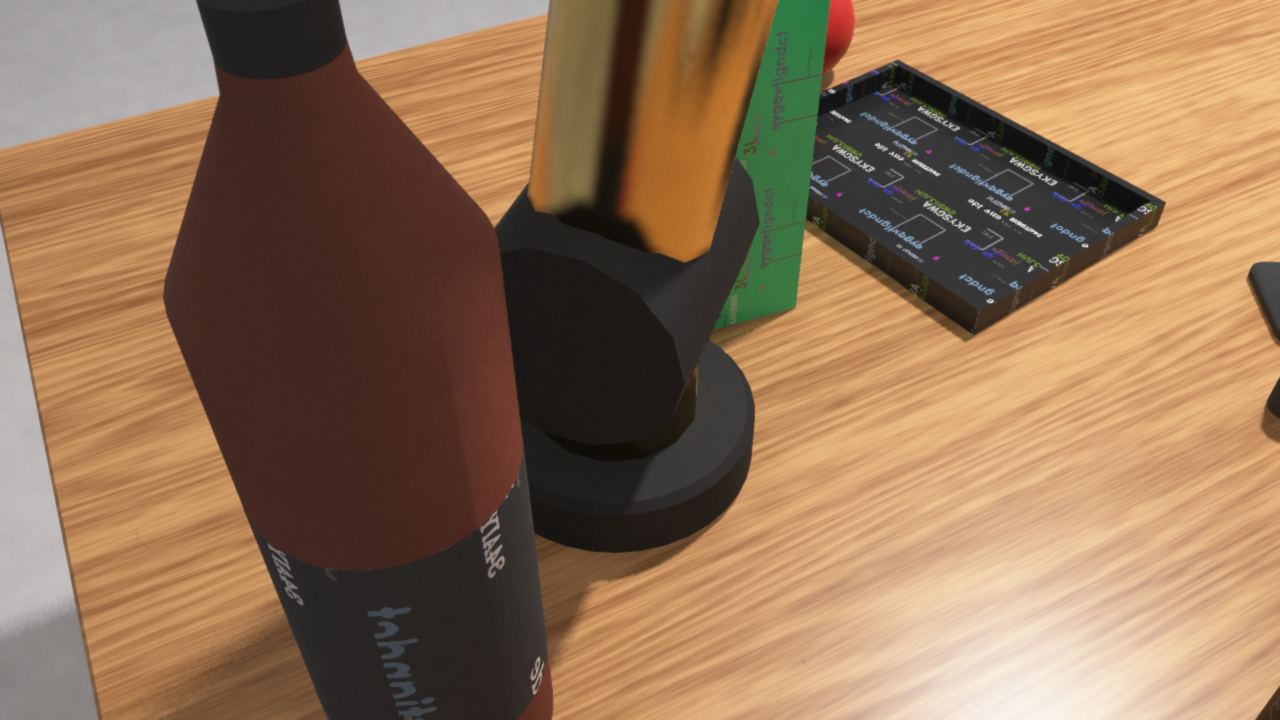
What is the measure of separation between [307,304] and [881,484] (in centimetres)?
35.0

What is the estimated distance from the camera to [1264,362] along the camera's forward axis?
603 mm

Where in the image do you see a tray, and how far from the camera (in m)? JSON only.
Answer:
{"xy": [961, 196], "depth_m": 0.713}

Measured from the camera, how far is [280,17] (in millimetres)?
237

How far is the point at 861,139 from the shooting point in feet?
2.502

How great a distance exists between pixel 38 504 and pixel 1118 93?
1.259 metres

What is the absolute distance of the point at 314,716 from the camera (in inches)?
17.97

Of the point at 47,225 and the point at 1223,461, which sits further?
the point at 47,225

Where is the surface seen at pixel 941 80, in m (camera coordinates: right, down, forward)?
(0.223, -0.207, 0.825)

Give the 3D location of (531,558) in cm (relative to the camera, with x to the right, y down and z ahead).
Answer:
(-3.7, 6.8, 38.0)

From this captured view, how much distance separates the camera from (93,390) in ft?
1.956

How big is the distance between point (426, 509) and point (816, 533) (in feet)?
0.845

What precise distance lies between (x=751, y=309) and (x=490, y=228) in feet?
1.107

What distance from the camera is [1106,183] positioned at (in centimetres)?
70.3

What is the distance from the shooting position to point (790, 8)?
507mm

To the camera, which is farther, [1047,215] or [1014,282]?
[1047,215]

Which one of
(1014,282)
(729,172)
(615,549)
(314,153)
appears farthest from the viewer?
(1014,282)

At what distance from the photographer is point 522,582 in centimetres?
37.3
